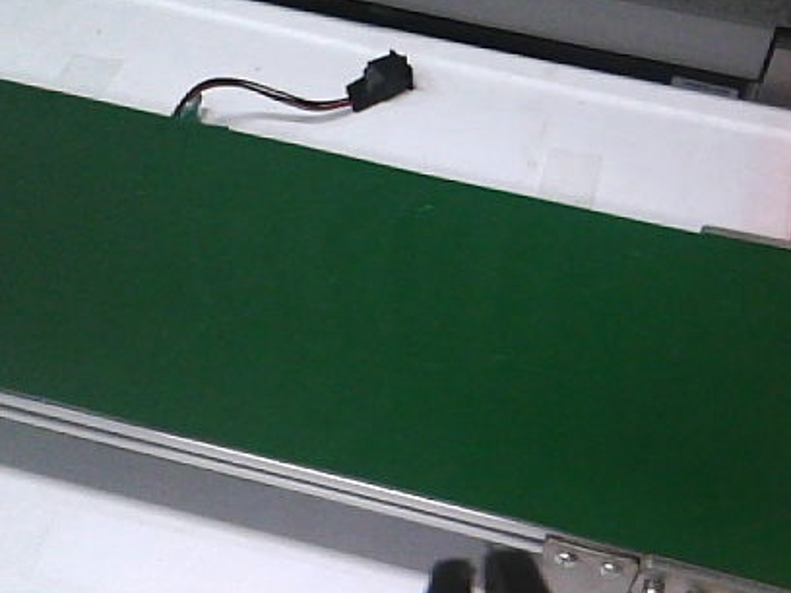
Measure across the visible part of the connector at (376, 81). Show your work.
Actual size ≈ 4.0 cm
Edge pixels: (348, 96), (410, 65)
Size in the image = sqrt((410 - 348)^2 + (96 - 65)^2) = 69 px
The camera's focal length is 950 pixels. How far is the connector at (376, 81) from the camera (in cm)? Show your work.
Depth = focal length * actual size / size in the image = 950 * 4.0 / 69 = 55.1 cm
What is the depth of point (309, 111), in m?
0.54
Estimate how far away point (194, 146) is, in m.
0.42
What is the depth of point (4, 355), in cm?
35.7
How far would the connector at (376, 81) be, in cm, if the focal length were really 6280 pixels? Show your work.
Depth = focal length * actual size / size in the image = 6280 * 4.0 / 69 = 364.1 cm
